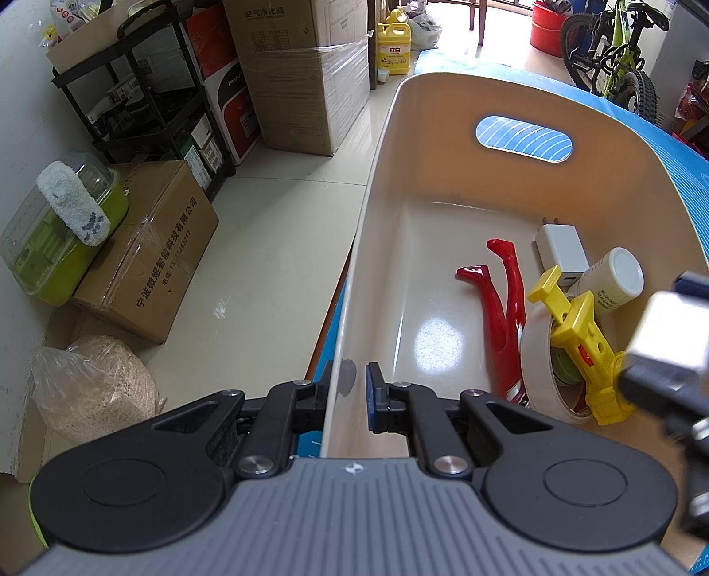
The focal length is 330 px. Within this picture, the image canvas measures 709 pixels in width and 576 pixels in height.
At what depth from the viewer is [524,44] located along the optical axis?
1.41 m

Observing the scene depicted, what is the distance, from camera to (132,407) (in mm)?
538

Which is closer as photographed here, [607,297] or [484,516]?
[484,516]

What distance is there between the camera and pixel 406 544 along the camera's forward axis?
40 mm

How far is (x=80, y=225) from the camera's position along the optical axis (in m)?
0.46

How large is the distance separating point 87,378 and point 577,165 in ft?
2.60

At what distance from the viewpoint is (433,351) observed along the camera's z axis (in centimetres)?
20.9

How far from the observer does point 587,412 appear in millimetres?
162

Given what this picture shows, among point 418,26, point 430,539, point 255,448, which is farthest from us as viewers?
point 418,26

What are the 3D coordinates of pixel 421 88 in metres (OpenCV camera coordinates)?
(0.044, -0.132, 0.185)

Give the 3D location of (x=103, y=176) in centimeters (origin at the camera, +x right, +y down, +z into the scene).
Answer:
(-52.8, -24.2, 52.2)

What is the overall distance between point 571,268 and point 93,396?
75.2 cm

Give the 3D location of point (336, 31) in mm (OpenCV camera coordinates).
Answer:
(-43, -649, 643)

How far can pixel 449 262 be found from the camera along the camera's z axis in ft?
0.79

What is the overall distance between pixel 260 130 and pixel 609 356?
1.02 meters

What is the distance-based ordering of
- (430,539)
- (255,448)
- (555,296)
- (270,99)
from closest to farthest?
(430,539)
(255,448)
(555,296)
(270,99)

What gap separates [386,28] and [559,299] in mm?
1335

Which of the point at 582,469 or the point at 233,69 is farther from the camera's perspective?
the point at 233,69

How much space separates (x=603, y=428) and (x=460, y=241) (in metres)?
0.17

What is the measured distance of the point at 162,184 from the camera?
2.067 ft

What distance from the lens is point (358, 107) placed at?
984 millimetres

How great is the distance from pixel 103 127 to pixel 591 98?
1085mm

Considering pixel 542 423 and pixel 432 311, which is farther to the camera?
pixel 432 311
